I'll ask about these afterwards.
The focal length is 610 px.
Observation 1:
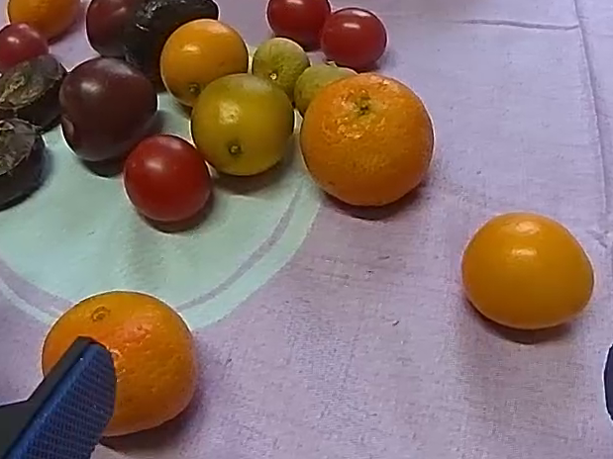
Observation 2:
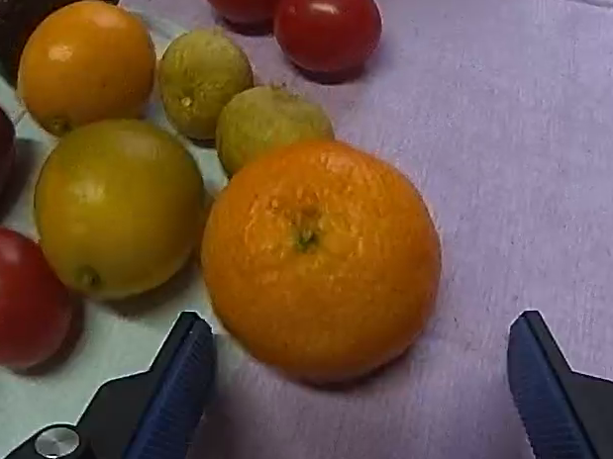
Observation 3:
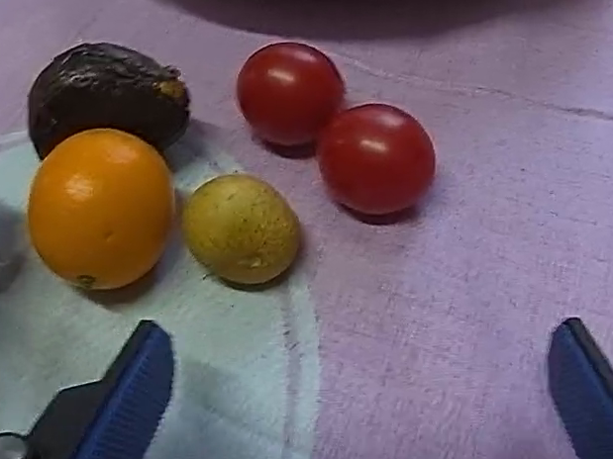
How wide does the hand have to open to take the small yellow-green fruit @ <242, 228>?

Approximately 29 millimetres.

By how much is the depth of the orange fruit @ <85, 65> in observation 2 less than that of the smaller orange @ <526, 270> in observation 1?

25 millimetres.

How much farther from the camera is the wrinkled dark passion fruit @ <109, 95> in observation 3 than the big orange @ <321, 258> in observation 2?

46 millimetres.

